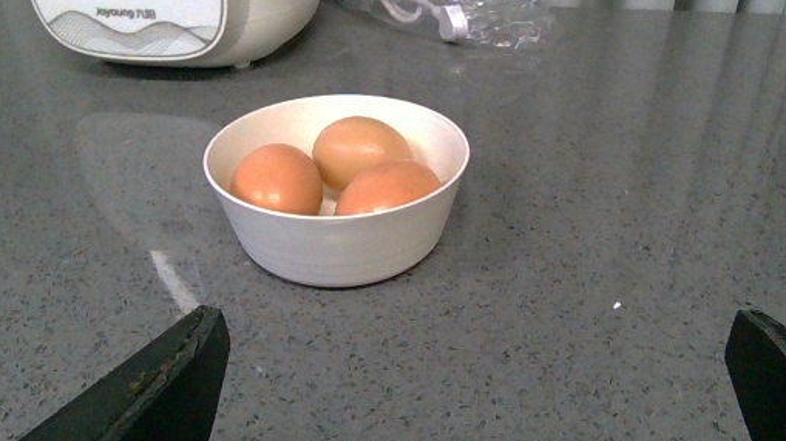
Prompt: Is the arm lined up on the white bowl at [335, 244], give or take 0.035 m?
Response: No.

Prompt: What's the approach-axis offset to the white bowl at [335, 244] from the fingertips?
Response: 12.1 cm.

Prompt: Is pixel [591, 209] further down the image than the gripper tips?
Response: No.

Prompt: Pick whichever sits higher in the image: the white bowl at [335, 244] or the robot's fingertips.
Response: The white bowl at [335, 244].

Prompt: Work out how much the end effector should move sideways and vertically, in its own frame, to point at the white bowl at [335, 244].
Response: 4.0 cm to the left; 7.0 cm down.

